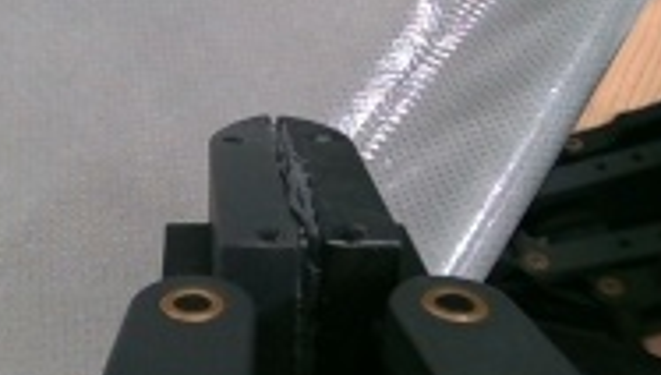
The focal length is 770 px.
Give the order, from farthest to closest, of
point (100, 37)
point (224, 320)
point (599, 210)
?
point (599, 210) > point (100, 37) > point (224, 320)

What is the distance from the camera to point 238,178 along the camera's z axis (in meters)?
0.09

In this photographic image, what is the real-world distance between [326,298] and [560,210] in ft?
0.61

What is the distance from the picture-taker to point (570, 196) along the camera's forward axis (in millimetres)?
251

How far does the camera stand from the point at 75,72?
0.12 m

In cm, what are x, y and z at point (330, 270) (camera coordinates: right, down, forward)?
(0.0, 0.8, 8.0)

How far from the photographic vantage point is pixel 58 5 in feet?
0.41

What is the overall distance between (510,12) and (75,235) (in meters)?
0.09

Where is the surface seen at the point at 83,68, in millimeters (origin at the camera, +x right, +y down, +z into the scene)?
(-40, -19, 120)

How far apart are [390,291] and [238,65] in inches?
2.36

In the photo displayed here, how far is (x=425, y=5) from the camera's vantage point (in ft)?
0.48

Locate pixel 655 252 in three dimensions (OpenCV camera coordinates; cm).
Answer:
(8.5, 1.7, 22.3)

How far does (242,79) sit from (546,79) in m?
0.05

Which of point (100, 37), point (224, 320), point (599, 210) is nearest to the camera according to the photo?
point (224, 320)

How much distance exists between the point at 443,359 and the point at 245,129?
4.5 cm

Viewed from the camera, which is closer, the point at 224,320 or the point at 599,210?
the point at 224,320

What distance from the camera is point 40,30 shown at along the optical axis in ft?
0.40

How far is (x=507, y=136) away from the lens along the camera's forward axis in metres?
0.13

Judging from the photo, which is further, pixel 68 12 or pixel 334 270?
pixel 68 12

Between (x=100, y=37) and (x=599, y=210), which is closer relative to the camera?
(x=100, y=37)

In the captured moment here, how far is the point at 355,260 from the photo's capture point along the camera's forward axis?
80mm

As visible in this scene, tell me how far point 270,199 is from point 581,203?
7.23 inches

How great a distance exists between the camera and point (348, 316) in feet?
0.27
